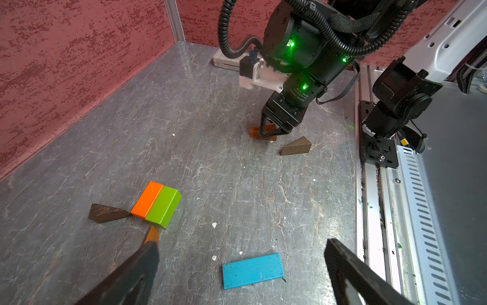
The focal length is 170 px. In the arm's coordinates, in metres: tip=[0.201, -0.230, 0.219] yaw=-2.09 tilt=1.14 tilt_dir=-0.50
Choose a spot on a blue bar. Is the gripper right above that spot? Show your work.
Blue bar: at (259, 269)
Spot straight below the gripper: (246, 278)
Error right in the image ≈ 0.020 m
Error up in the image ≈ 0.011 m
Image right, in the arm's axes = (cos(yaw), sin(yaw)) = (cos(-2.09), sin(-2.09)) = (-0.496, -0.868)
Image up, in the arm's axes = (-sin(yaw), cos(yaw)) = (0.868, -0.496)
Move = error right × image right + error up × image up = 0.020 × (-0.496, -0.868) + 0.011 × (0.868, -0.496) = (0.000, -0.023) m
Goal = tip + move = (0.201, -0.230) + (0.000, -0.023) = (0.201, -0.253) m
Length of the move = √(0.000² + (-0.023)²) = 0.023 m
Lined up (within 0.02 m)? 0.023 ≥ 0.02, so no
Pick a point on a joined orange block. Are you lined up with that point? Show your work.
Joined orange block: at (142, 207)
Spot straight below the gripper: (246, 278)
Error right in the image ≈ -0.179 m
Error up in the image ≈ 0.096 m
Image right, in the arm's axes = (cos(yaw), sin(yaw)) = (cos(-2.09), sin(-2.09)) = (-0.496, -0.868)
Image up, in the arm's axes = (-sin(yaw), cos(yaw)) = (0.868, -0.496)
Move = error right × image right + error up × image up = -0.179 × (-0.496, -0.868) + 0.096 × (0.868, -0.496) = (0.172, 0.108) m
Goal = tip + move = (0.201, -0.230) + (0.172, 0.108) = (0.373, -0.122) m
Length of the move = √(0.172² + 0.108²) = 0.203 m
Lined up (within 0.02 m)? 0.203 ≥ 0.02, so no
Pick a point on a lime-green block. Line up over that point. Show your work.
Lime-green block: at (163, 209)
Spot straight below the gripper: (246, 278)
Error right in the image ≈ -0.143 m
Error up in the image ≈ 0.092 m
Image right, in the arm's axes = (cos(yaw), sin(yaw)) = (cos(-2.09), sin(-2.09)) = (-0.496, -0.868)
Image up, in the arm's axes = (-sin(yaw), cos(yaw)) = (0.868, -0.496)
Move = error right × image right + error up × image up = -0.143 × (-0.496, -0.868) + 0.092 × (0.868, -0.496) = (0.151, 0.078) m
Goal = tip + move = (0.201, -0.230) + (0.151, 0.078) = (0.352, -0.152) m
Length of the move = √(0.151² + 0.078²) = 0.170 m
Lined up before the move (within 0.02 m)? 0.170 ≥ 0.02, so no
